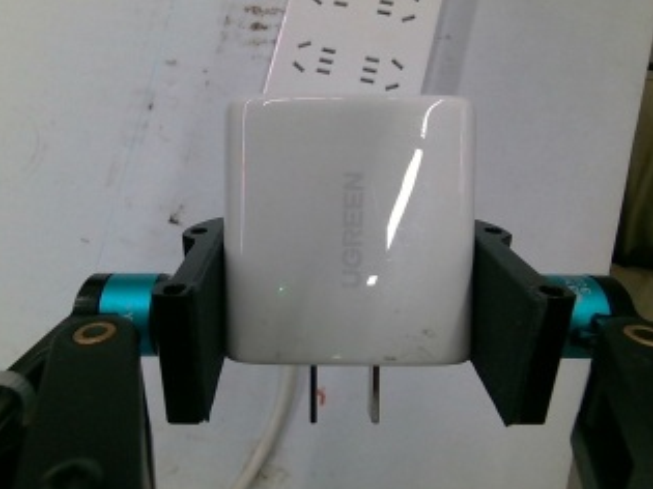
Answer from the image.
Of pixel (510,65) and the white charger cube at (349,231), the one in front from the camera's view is the white charger cube at (349,231).
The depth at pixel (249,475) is 25 centimeters.
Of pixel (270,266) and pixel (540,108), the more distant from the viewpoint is pixel (540,108).
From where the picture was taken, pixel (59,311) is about 27 centimeters away.
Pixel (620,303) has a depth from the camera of 8 centimeters.
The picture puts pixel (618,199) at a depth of 27 centimeters.
